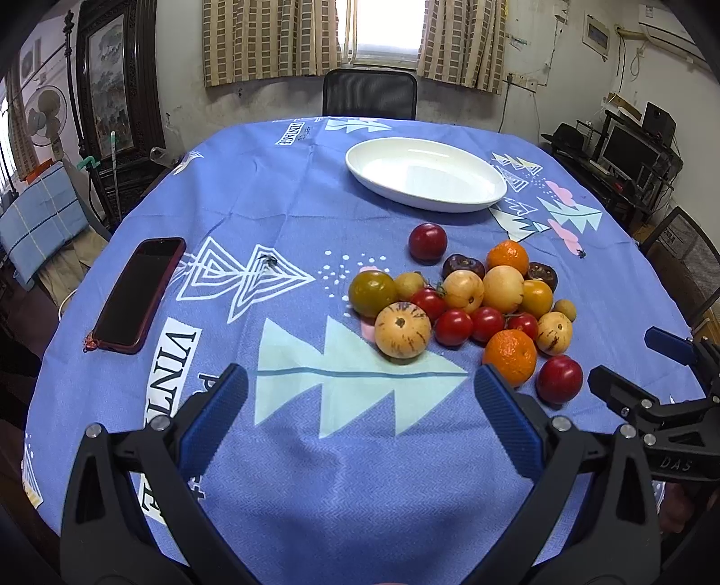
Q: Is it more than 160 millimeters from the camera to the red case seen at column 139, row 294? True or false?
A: True.
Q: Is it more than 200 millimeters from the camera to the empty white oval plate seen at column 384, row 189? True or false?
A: True.
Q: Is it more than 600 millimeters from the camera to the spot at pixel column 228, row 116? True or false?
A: True.
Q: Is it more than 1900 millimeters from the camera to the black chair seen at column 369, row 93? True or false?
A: False.
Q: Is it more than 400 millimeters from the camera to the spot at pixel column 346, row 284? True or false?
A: False.
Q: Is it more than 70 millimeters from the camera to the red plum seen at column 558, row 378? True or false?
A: True.
